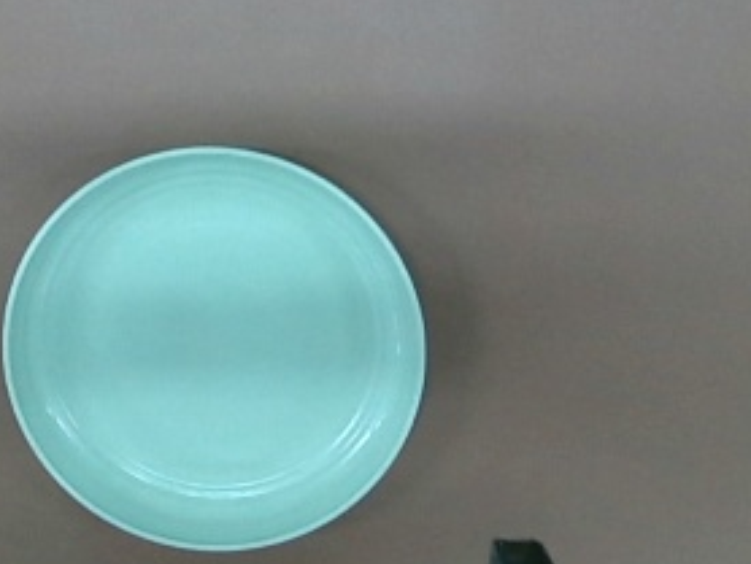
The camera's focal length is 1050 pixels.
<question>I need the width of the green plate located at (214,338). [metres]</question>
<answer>~0.199 metres.</answer>
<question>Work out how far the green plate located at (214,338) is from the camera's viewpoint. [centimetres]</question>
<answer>~51.4 centimetres.</answer>
